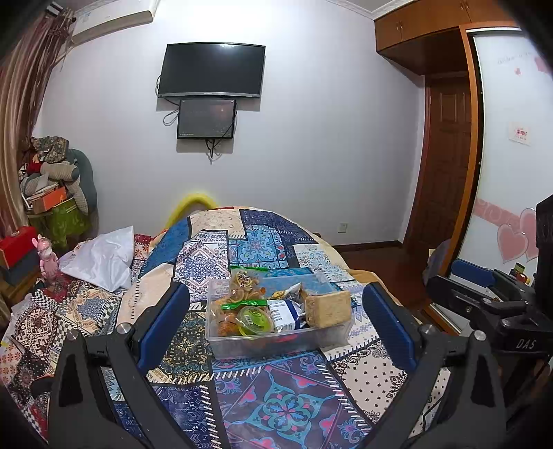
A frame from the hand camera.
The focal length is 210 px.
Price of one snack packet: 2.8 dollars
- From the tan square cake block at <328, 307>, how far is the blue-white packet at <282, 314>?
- 3.4 in.
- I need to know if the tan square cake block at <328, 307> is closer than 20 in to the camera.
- Yes.
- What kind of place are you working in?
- I'm in a room that looks like part of someone's home.
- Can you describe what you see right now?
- I see a clear bin of packaged items on a patterned cover, with my black and blue gripper arms on either side, screens on a pale wall, and a dark wooden door to the right.
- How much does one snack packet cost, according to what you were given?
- 2.8 dollars
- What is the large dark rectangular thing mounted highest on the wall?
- It looks like a flat-screen TV.
